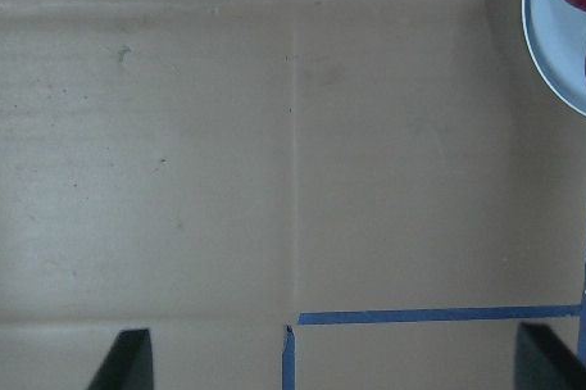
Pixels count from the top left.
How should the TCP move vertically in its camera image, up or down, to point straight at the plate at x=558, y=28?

up

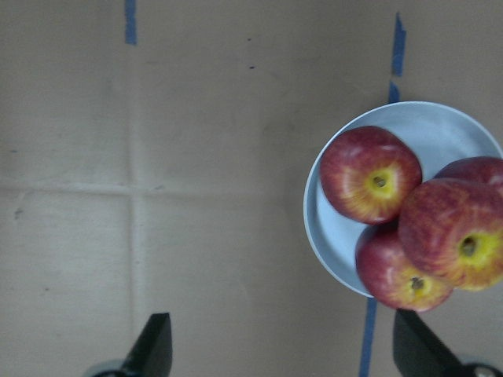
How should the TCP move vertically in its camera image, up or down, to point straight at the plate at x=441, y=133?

up

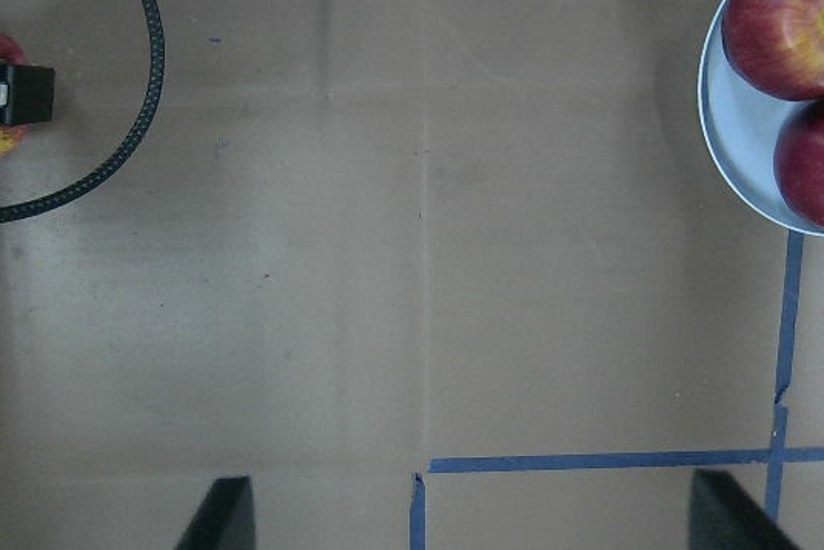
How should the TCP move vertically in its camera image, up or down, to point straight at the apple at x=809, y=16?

up

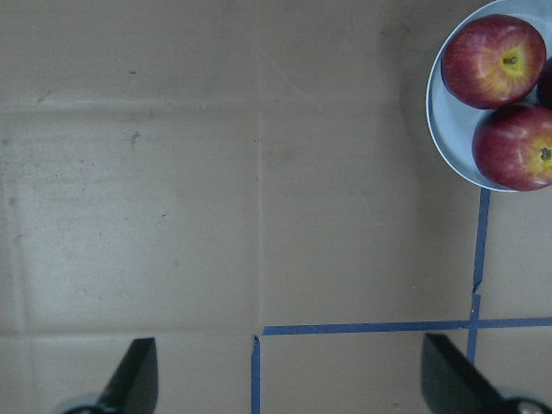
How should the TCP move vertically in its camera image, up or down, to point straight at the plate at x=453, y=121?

up

